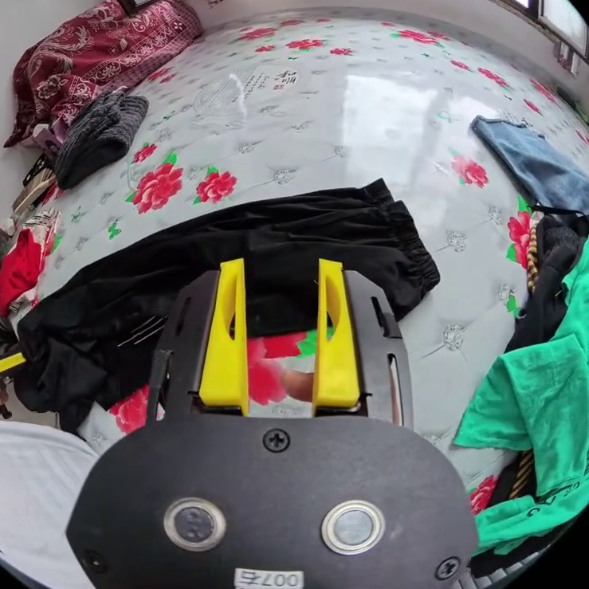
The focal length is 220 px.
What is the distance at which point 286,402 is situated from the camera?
29.3 cm

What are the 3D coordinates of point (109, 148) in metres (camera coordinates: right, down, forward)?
(-0.598, -0.464, 0.461)

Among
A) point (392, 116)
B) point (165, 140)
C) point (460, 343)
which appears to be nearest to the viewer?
point (460, 343)

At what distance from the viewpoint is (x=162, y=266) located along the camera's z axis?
34.8 cm

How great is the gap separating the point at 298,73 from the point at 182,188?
0.531 metres

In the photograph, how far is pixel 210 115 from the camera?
18.78 inches

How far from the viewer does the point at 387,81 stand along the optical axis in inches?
16.77

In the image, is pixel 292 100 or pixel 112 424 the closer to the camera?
pixel 112 424

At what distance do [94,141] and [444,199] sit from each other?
0.975 m

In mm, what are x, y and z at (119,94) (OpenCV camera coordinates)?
(-600, -687, 410)

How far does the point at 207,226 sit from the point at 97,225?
40.4 cm

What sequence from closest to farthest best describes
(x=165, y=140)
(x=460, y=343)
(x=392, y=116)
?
(x=460, y=343) < (x=392, y=116) < (x=165, y=140)

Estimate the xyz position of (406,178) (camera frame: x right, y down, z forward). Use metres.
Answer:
(0.213, -0.205, 0.350)

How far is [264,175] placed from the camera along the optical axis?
0.390 m

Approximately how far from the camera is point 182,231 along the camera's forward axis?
1.161 ft

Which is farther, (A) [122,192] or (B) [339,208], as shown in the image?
(A) [122,192]

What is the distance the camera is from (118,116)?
0.425 meters

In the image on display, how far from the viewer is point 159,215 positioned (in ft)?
1.333

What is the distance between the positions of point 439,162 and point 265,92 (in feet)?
1.667

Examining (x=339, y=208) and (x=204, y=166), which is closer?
(x=339, y=208)

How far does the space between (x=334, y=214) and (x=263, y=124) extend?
32.2 centimetres

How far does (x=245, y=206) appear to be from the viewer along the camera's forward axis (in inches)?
14.03

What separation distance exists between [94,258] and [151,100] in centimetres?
77.4
